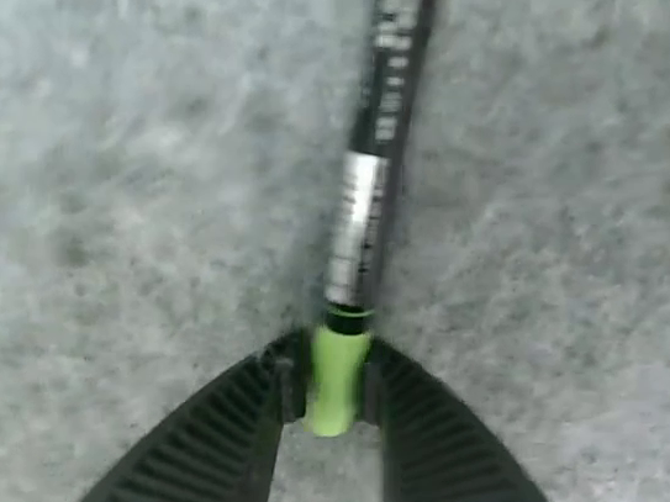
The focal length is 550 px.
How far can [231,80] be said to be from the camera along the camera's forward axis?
10.0 cm

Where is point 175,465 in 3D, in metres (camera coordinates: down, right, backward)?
(0.034, -0.025, -0.089)

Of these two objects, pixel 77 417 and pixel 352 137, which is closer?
pixel 352 137

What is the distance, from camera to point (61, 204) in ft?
0.360

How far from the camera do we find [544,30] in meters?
0.096

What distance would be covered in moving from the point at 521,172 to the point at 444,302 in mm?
31

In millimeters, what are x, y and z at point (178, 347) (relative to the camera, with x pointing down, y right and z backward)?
(21, -34, -120)

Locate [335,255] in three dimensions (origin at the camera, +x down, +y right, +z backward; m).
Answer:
(0.001, 0.000, -0.105)

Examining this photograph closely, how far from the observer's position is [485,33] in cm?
9.7

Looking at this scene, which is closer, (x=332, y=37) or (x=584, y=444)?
(x=332, y=37)

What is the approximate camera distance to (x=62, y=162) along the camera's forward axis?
0.107 meters

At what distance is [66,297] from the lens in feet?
0.382

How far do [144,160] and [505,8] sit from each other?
0.070 metres

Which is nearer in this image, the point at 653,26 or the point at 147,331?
the point at 653,26

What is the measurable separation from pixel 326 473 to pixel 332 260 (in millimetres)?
56

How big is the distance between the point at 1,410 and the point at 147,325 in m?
0.040

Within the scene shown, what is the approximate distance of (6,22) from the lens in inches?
3.88

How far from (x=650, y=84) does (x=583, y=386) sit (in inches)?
2.57

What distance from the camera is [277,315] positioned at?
117mm

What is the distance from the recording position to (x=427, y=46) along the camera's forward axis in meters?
0.098

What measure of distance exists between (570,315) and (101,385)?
0.103m
